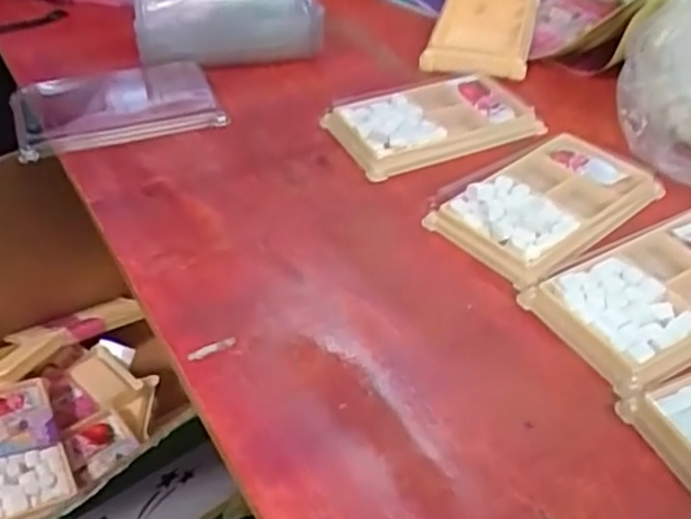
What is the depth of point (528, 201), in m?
0.441
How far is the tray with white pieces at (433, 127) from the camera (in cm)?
51.6
